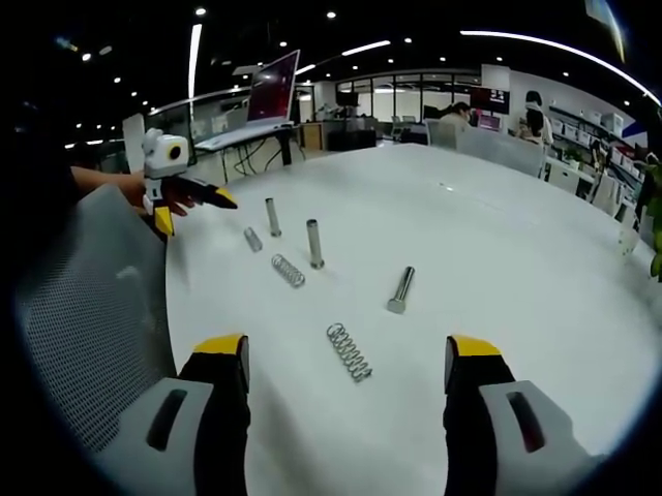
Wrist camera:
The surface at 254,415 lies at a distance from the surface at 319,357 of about seven centimetres.
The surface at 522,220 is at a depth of thirty-three centimetres.
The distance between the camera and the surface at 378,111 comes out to four hundred ninety-eight centimetres.
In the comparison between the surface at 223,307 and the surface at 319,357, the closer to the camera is the surface at 319,357.
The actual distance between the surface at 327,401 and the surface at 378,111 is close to six hundred sixteen centimetres.
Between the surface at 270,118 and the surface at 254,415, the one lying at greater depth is the surface at 270,118.
